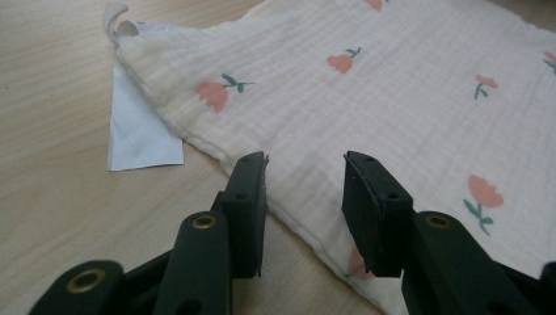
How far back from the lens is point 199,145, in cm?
That's 12.5 cm.

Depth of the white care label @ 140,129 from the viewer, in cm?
Somewhere near 12.5 cm.

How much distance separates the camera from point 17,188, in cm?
It's about 10.4 cm away.

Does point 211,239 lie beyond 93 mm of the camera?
no

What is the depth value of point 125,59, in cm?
About 13.0 cm from the camera.

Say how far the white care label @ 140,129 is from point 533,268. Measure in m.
Roughly 0.180 m.

